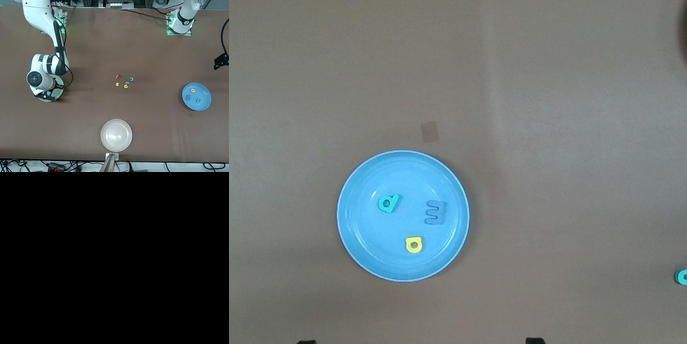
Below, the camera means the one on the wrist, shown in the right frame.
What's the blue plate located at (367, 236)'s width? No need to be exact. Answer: Approx. 199 mm
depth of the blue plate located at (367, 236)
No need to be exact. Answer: Approx. 545 mm
